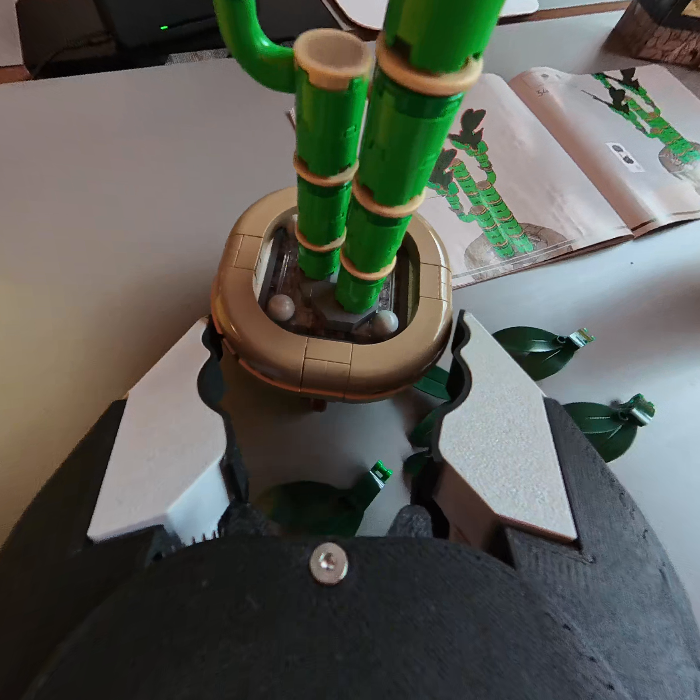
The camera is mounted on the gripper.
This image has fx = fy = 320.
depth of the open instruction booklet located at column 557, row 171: 9 inches.
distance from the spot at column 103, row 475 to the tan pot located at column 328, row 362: 3 inches.
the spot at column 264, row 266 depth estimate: 5 inches.
